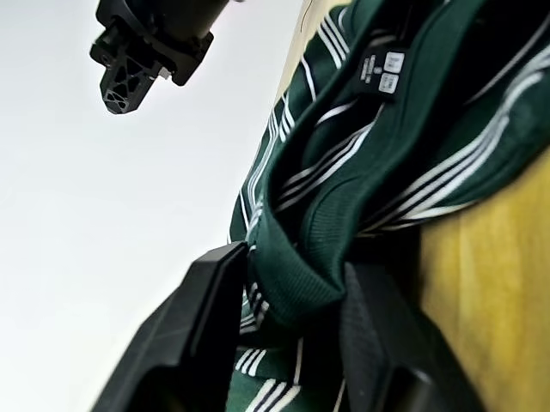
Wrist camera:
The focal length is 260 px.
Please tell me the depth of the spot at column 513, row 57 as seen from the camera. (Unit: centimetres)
7.3
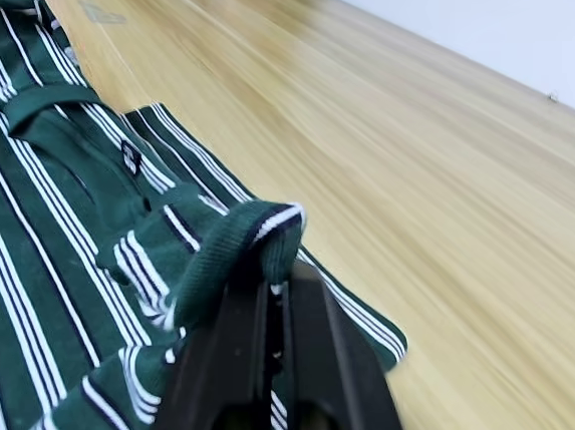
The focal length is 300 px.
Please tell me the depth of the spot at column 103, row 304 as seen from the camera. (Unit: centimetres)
15.3
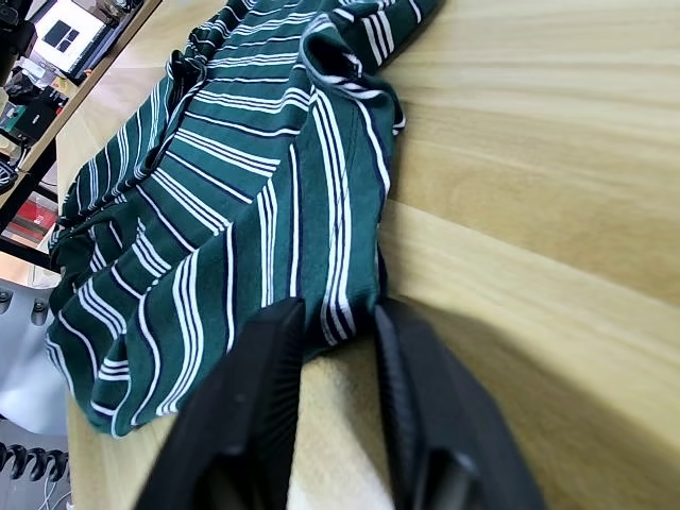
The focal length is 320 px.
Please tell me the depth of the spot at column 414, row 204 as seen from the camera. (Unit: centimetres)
11.3
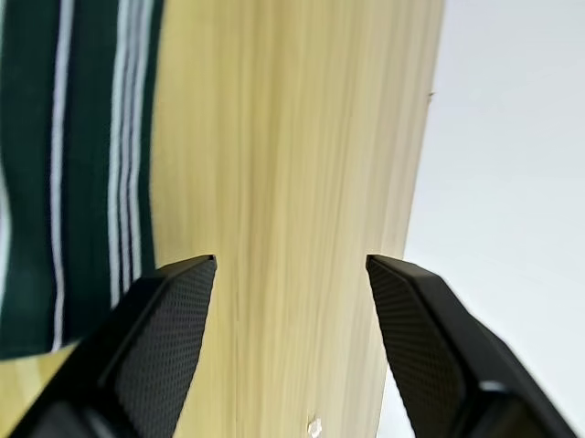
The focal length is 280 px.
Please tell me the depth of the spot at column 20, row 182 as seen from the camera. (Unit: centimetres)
8.0
